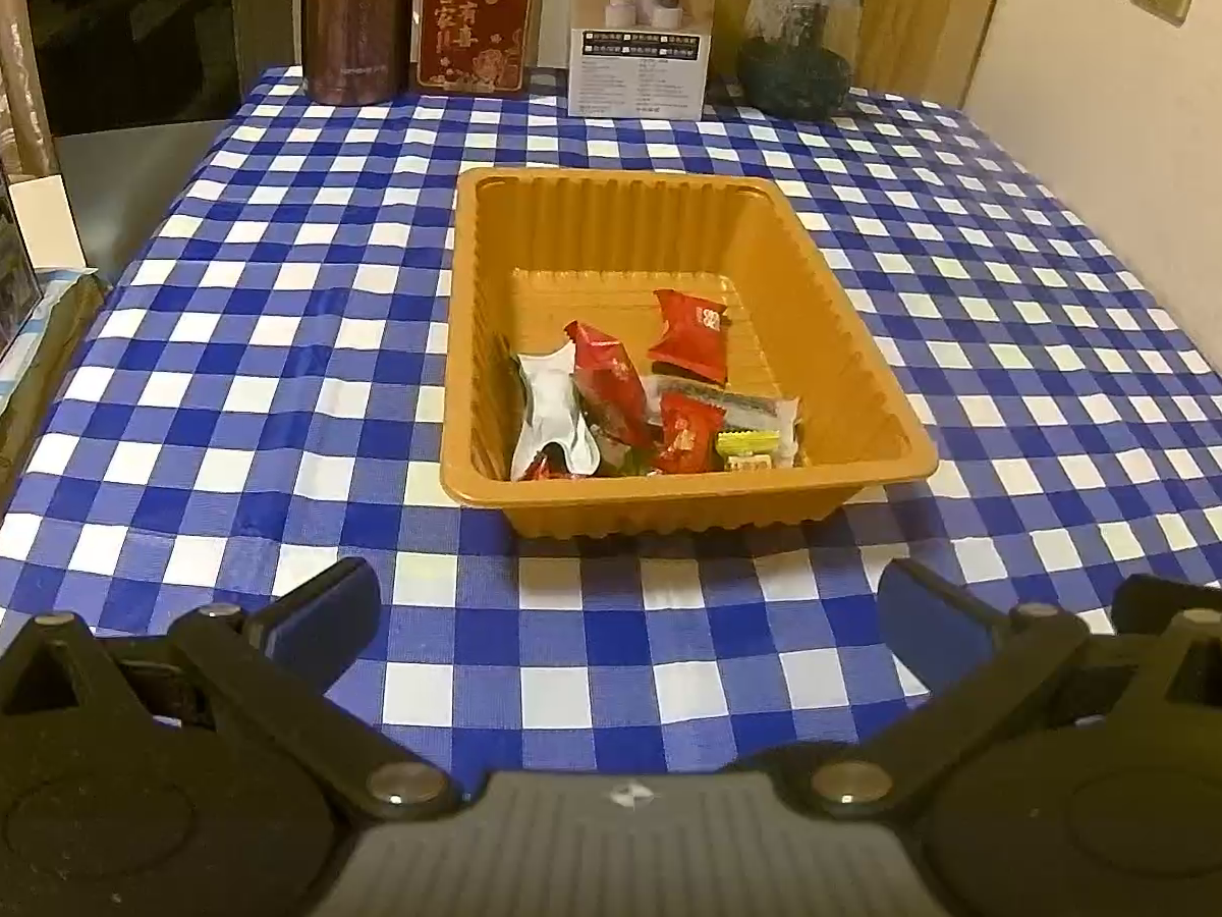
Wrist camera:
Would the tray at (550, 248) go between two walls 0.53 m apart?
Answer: Yes
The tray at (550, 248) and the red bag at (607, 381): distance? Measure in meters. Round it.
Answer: 0.17
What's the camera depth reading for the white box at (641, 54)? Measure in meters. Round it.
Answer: 0.67
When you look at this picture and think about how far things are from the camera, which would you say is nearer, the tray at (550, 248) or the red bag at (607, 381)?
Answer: red bag
